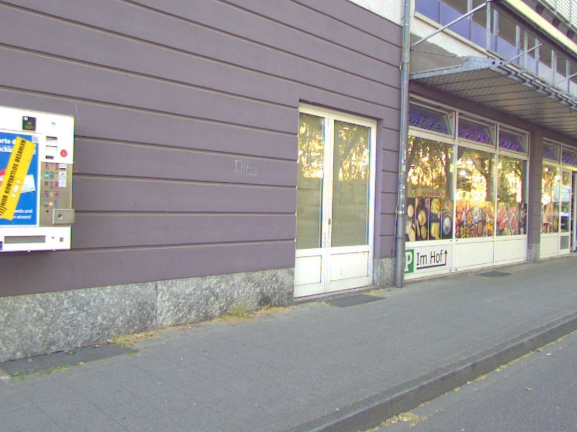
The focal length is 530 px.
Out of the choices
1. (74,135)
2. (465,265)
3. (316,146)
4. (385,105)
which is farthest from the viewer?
(465,265)

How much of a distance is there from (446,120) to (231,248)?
6130 millimetres

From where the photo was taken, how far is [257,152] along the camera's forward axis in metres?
6.02

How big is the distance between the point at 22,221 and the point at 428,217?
7058 millimetres

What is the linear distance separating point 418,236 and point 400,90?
2.40 metres

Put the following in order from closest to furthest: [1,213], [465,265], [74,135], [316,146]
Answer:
[1,213] → [74,135] → [316,146] → [465,265]

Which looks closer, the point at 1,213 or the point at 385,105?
the point at 1,213

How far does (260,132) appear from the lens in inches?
238

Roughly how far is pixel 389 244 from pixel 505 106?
4924 millimetres

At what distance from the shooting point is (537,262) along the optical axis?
12.7m

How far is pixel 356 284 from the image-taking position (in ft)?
25.6

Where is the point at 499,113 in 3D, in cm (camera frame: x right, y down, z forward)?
(427, -201, 1128)

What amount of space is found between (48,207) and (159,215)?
1.28 m

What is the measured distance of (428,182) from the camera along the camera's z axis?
28.9 m

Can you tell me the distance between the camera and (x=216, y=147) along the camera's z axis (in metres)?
5.58

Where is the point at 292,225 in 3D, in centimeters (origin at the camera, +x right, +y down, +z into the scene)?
(3, 11, 655)

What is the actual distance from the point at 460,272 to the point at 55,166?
7.98 m

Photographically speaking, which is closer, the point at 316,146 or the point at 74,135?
the point at 74,135

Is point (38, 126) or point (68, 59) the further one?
point (68, 59)

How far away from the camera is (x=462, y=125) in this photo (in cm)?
1233

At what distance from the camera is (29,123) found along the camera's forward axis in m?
3.83

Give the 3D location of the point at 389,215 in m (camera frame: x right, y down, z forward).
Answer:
(1.51, -0.01, 8.23)

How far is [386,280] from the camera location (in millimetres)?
8223
